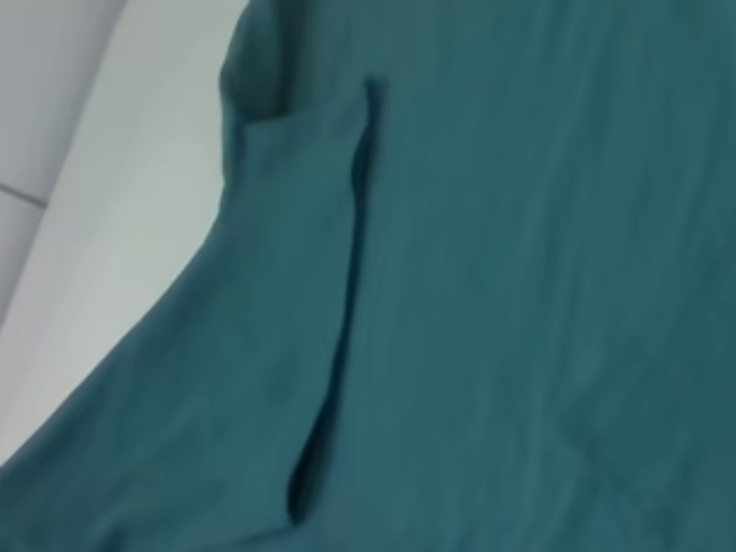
Input: Give me the depth of the point at x=652, y=156.
Output: ~38.7 centimeters
Input: Estimate the distance from the camera to the point at x=543, y=325.
Output: ~40.4 centimeters
Input: What's the camera's distance to the point at x=303, y=383?
Output: ~51.7 centimeters
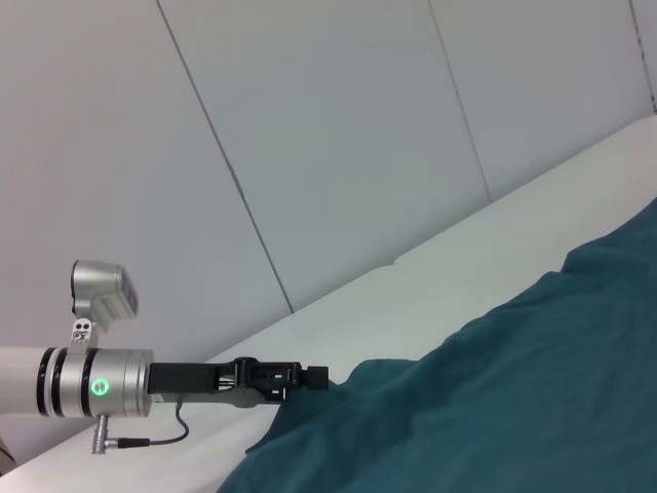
Input: Give me the depth of the point at x=315, y=72.
Output: ~87.2 centimeters
Input: Estimate the distance from the camera to the point at x=335, y=144.
Output: ~89.8 centimeters
Input: What's the camera's distance to the point at x=558, y=129?
Output: ~106.2 centimeters
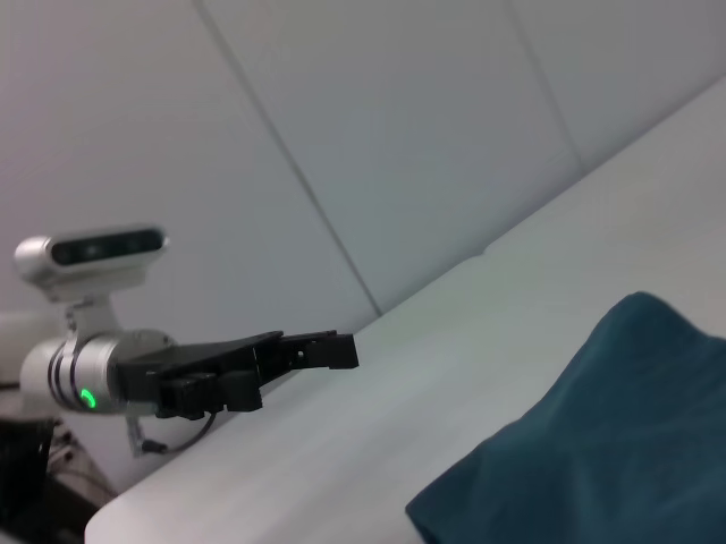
Input: Give me the depth of the point at x=483, y=351.
Output: ~66.9 centimeters
Input: Estimate the distance from the camera to the point at x=559, y=57.
Output: ~99.0 centimeters
Input: What's the camera's distance to the point at x=473, y=390?
Output: ~61.1 centimeters
